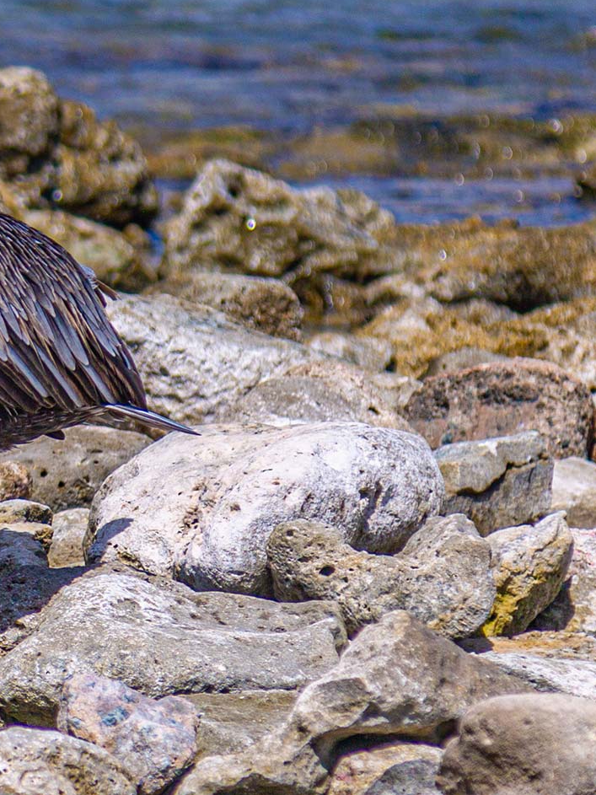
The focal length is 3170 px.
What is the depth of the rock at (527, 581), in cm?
901.6
